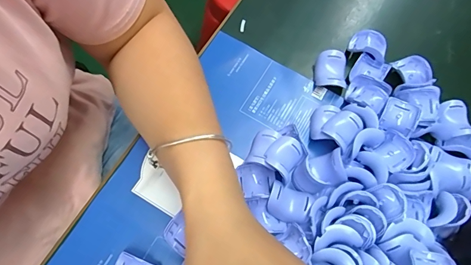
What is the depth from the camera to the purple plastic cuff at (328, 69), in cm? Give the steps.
Edge pixels: (330, 49), (330, 86)
Actual span parallel to the image plane: about 3.6 cm
Apparent span = 86 - 49 = 37 px
Focal length: about 360 px
Distance = focal length * actual span / apparent span = 360 * 3.6 / 37 = 35.0 cm
